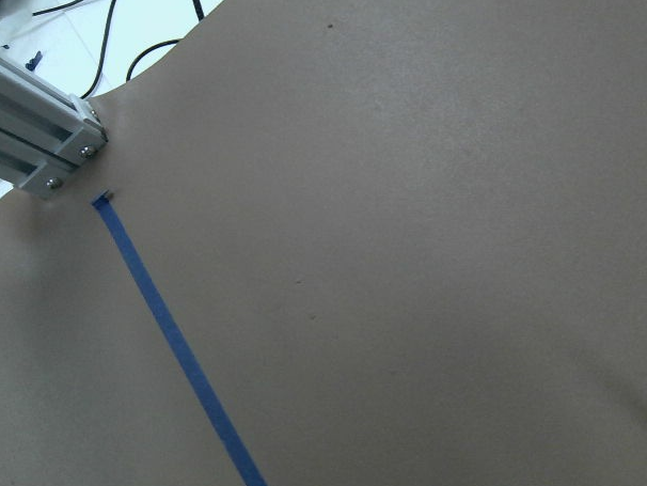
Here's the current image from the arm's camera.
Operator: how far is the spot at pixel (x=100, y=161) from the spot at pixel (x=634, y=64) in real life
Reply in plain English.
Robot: That's roughly 31.8 cm.
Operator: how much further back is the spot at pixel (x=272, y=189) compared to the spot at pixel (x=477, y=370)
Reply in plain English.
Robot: 6.0 cm behind.
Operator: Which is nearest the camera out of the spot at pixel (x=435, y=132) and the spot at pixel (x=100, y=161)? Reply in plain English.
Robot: Should be the spot at pixel (x=435, y=132).
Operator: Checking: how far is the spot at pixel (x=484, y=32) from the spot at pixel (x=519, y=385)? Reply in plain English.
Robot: I get 18.6 cm.
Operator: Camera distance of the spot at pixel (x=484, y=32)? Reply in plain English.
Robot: Approximately 27.1 cm.
